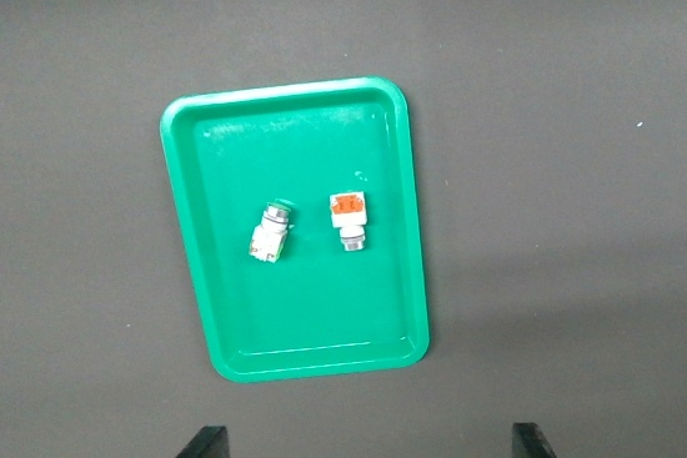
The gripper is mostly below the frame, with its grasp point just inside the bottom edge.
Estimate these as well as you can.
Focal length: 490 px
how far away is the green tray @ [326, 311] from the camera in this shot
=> around 594 mm
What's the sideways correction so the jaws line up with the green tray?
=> left by 85 mm
